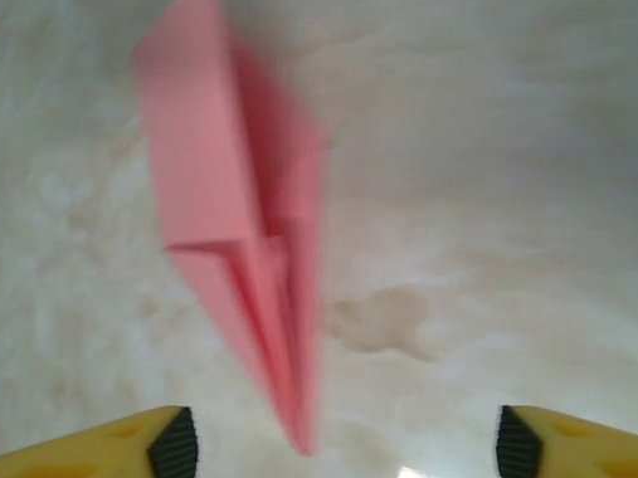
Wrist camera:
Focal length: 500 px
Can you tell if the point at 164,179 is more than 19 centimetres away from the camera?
yes
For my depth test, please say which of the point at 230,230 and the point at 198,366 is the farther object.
the point at 198,366
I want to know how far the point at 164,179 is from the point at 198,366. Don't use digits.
ten centimetres
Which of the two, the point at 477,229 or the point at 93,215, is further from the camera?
the point at 93,215
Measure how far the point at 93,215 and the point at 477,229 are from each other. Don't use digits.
twenty-four centimetres
